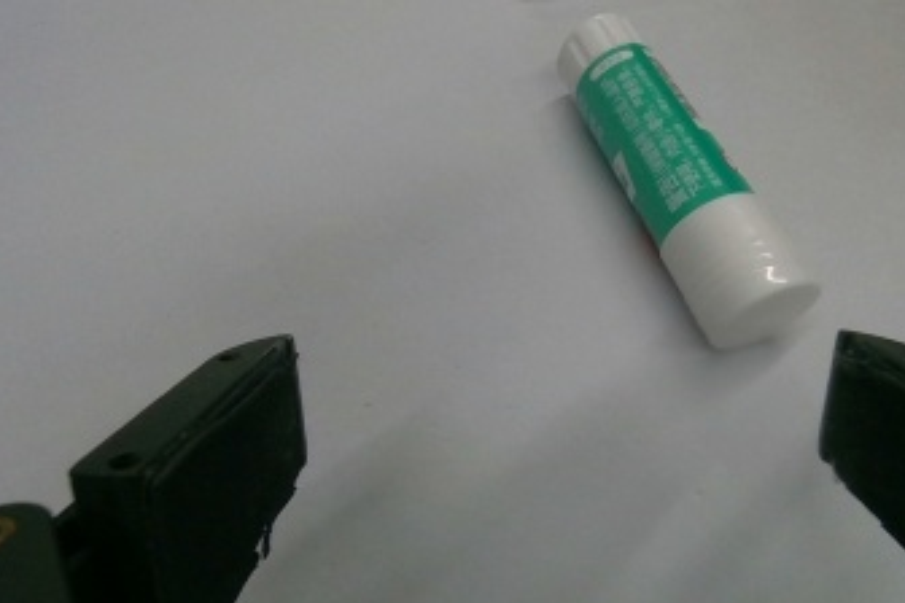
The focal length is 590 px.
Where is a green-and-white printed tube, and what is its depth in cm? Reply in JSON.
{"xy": [750, 289], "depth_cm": 12.1}
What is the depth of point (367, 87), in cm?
18.1
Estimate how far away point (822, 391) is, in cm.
13.4
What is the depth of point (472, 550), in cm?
11.4
